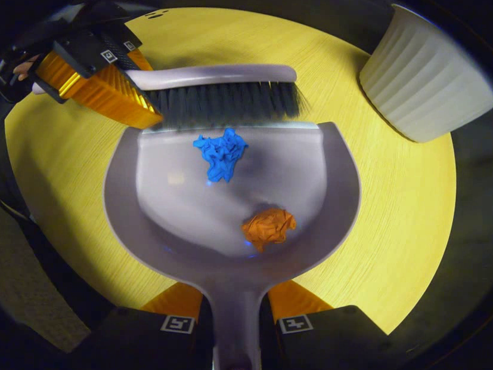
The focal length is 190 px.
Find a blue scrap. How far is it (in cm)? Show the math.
Location: (222, 150)
Opposite edges: (207, 161), (247, 144)
Size in pixels = √((247 − 207)² + (161 − 144)²) = 43 px
Actual size ≈ 4.1 cm
Depth = focal length × actual size ÷ size in pixels = 190 × 4.1 ÷ 43 = 18.1 cm
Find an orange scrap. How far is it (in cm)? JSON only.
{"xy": [267, 227], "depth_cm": 15.4}
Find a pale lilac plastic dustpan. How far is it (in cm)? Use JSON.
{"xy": [177, 213], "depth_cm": 16.5}
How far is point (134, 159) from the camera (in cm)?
16.9
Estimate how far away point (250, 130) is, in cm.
18.0
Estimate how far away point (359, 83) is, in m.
0.236
